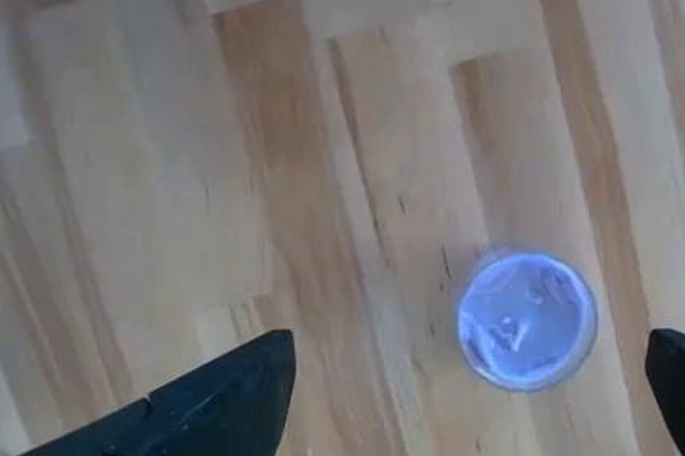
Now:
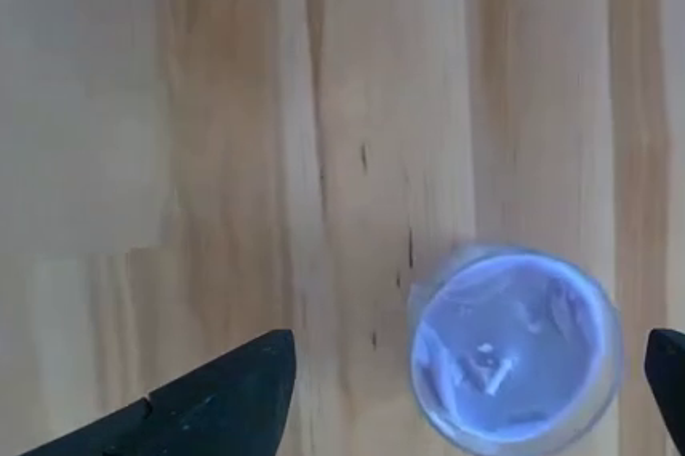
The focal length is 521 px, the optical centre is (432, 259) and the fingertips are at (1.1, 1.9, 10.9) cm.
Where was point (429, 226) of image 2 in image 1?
[456, 244]
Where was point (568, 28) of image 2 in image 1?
[527, 83]
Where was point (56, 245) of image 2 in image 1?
[206, 302]
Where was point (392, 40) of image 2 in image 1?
[406, 117]
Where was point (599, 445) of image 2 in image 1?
[607, 377]
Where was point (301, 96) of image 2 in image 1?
[350, 167]
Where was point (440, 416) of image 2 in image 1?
[486, 370]
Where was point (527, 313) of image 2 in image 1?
[531, 292]
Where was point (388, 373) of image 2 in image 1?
[446, 352]
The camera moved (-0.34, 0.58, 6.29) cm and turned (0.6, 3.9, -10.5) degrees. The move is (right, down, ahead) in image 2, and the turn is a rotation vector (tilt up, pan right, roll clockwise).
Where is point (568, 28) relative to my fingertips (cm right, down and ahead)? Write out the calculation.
Same point in image 1: (527, 83)
Lens distortion: small
Without the rotation = (527, 83) rotated by (-0.6, -3.9, 10.5) degrees = (520, 108)
Parallax in y = 108 - 28 = 80 px
Pixels from centre = 108 - 259 = -151 px
Depth = (focal length * move down - pixels from centre * move ahead) / parallax = (521 * 0.58 - (-151) * 6.29) / 80 = (302.18 - (-949.79)) / 80 = 1251.97 / 80 = 15.6 cm
Right of the camera = (x - centre x) * depth / focal length = (568 - 432) * 15.6 / 521 = 4.1 cm
Down from the camera = (y - centre y) * depth / focal length = (28 - 259) * 15.6 / 521 = -6.9 cm
From the fingertips = (right, down, depth) - fingertips = (4.1, -6.9, 15.6) - (1.1, 1.9, 10.9) = (3.0, -8.8, 4.7) cm
Is that point where the fingertips would close? no
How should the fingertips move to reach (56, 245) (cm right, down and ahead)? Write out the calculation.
Same point in image 1: (206, 302)
Lens distortion: small
Without the rotation = (206, 302) rotated by (-0.6, -3.9, 10.5) degrees = (158, 262)
Parallax in x = 158 - 56 = 102 px
Pixels from centre = 158 - 432 = -274 px
Depth = (focal length * move right - pixels from centre * move ahead) / parallax = (521 * (-0.34) - (-274) * 6.29) / 102 = (-177.14 - (-1723.46)) / 102 = 1546.32 / 102 = 15.2 cm
Right of the camera = (x - centre x) * depth / focal length = (56 - 432) * 15.2 / 521 = -11.0 cm
Down from the camera = (y - centre y) * depth / focal length = (245 - 259) * 15.2 / 521 = -0.4 cm
From the fingertips = (right, down, depth) - fingertips = (-11.0, -0.4, 15.2) - (1.1, 1.9, 10.9) = (-12.1, -2.3, 4.3) cm
Is that point where the fingertips would close? no
